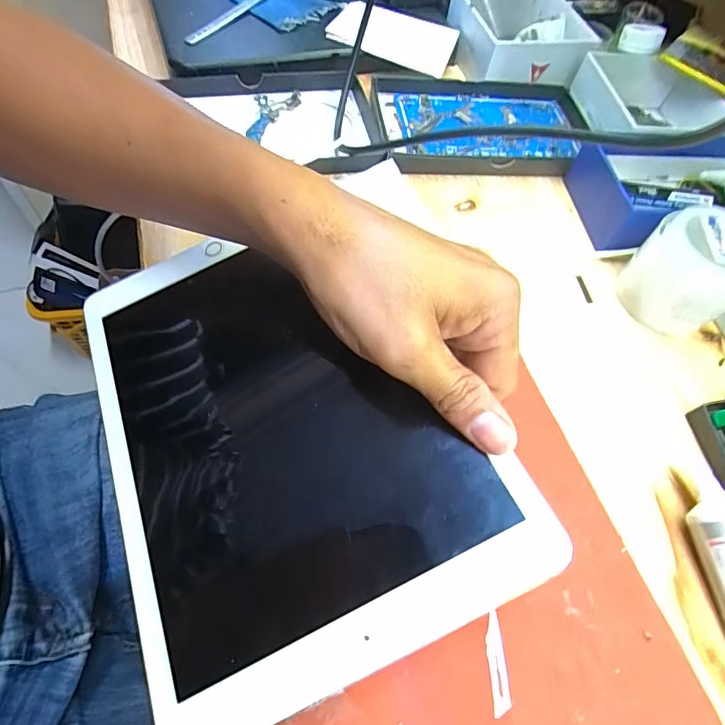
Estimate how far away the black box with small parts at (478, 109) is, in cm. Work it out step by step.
Opposite edges: (376, 112), (586, 125)
Physical span ≈ 17.1 cm
Apparent span = √((586 - 376)² + (125 - 112)²) = 210 px
Focal length ≈ 460 px
Depth = focal length · physical span / apparent span = 460 · 17.1 / 210 = 37.5 cm
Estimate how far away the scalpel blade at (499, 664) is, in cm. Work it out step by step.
Opposite edges: (490, 612), (504, 715)
Physical span ≈ 4.4 cm
Apparent span = √((504 - 490)² + (715 - 612)²) = 104 px
Depth = focal length · physical span / apparent span = 460 · 4.4 / 104 = 19.5 cm
